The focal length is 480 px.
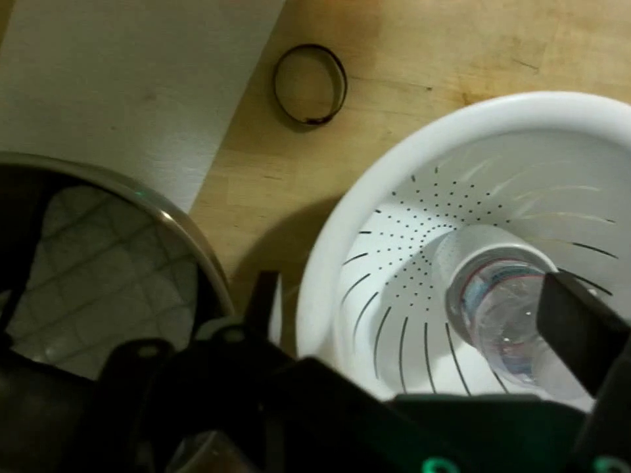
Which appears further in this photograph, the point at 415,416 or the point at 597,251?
the point at 597,251

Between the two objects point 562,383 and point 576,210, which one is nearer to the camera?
point 562,383

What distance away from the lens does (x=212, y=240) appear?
1.393 feet

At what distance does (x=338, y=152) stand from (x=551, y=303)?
0.915ft

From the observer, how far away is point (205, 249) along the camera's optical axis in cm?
30.1

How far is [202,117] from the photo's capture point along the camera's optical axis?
39.2 cm

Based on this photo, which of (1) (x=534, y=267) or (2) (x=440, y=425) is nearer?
(2) (x=440, y=425)

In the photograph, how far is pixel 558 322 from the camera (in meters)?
0.15

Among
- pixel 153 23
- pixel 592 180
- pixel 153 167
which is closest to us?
pixel 592 180

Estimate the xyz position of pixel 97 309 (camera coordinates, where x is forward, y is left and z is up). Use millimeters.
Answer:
(376, 170, -57)

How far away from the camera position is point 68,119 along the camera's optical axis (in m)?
0.39

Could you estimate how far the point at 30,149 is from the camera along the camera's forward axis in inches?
15.36

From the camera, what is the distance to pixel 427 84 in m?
0.40

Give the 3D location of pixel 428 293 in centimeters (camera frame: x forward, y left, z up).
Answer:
(44.4, -10.4, -5.3)

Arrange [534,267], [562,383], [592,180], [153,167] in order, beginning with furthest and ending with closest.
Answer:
[153,167] > [592,180] > [534,267] > [562,383]

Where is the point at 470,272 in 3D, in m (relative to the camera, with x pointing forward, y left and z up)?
(0.326, -0.105, -0.025)

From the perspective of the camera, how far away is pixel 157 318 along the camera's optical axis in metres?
0.37

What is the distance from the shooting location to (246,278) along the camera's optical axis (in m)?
0.44

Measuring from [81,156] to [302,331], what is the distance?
247 millimetres

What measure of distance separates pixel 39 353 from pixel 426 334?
326mm

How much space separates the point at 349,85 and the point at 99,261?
0.24m

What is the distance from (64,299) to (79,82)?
0.561 ft

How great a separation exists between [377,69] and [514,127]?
0.16 meters
